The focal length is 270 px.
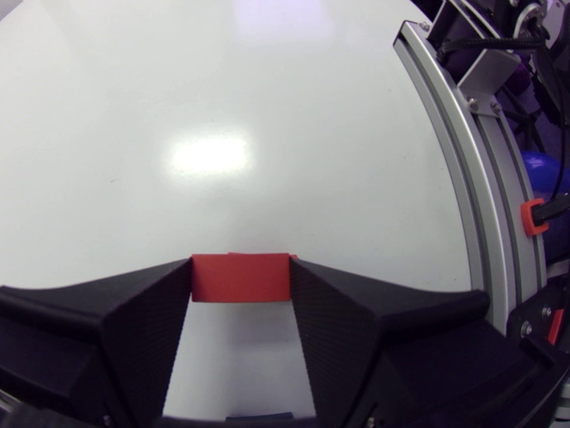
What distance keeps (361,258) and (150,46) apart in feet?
0.872

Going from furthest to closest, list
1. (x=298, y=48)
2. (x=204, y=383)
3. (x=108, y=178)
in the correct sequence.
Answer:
1. (x=298, y=48)
2. (x=108, y=178)
3. (x=204, y=383)

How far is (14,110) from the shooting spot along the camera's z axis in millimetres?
170

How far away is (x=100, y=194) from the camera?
161 mm

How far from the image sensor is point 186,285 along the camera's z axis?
0.403ft

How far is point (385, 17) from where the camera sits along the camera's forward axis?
0.256m

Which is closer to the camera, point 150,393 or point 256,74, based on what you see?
point 150,393

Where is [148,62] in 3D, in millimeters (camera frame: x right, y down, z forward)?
(-122, -141, 198)

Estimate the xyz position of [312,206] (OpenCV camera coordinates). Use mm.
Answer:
(18, -5, 177)

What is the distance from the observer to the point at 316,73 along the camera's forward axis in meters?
0.210

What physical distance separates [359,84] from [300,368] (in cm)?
22.3

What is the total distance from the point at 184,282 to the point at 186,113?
5.14 inches

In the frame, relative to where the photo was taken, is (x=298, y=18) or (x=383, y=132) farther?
(x=298, y=18)

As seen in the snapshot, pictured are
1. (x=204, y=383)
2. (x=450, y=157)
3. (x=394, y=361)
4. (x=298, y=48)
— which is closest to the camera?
(x=394, y=361)

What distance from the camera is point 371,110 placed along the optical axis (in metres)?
0.205

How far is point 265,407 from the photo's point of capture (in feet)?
0.455

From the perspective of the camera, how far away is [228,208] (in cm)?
17.0

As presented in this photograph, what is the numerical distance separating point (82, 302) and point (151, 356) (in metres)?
0.036

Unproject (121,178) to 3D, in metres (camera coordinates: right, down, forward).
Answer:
(-0.116, -0.024, 0.166)

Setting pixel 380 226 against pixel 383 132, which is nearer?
pixel 380 226

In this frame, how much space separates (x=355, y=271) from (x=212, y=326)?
0.095 metres

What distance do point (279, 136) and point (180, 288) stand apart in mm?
125

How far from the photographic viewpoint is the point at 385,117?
0.205m
